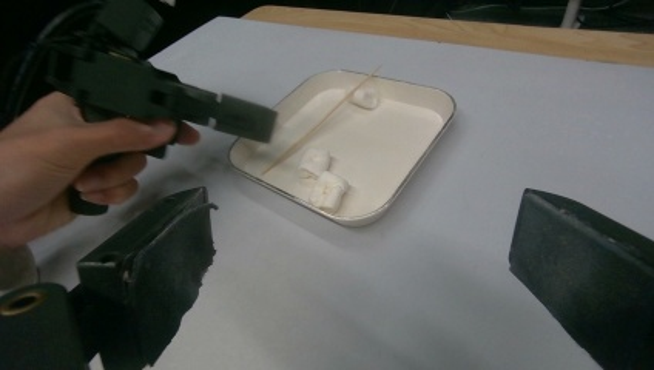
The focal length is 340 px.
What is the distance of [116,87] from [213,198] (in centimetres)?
11.1

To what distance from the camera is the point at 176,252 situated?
0.072 meters

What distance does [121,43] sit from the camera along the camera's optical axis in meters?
0.214

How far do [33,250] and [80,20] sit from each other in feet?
0.650

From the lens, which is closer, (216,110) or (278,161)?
(216,110)

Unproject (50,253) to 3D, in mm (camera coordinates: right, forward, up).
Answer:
(-224, 270, -56)

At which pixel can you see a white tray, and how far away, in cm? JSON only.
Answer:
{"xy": [409, 131], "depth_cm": 27.6}

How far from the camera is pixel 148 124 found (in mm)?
211

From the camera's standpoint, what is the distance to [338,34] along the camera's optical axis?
1.417ft

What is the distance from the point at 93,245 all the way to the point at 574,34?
1.668 feet

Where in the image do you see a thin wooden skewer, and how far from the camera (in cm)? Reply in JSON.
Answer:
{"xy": [321, 121], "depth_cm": 31.1}

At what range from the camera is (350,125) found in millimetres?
298

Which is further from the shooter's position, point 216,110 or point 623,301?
point 216,110

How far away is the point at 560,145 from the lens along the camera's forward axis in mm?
235

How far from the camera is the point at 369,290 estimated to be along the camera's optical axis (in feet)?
0.638

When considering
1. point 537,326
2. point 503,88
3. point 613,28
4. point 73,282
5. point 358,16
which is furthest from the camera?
point 613,28

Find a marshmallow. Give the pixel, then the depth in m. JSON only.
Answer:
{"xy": [364, 97], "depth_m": 0.309}

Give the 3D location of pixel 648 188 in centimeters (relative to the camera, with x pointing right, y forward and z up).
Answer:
(19.3, 20.0, -0.3)

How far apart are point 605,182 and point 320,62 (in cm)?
29.5

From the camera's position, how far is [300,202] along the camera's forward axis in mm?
232
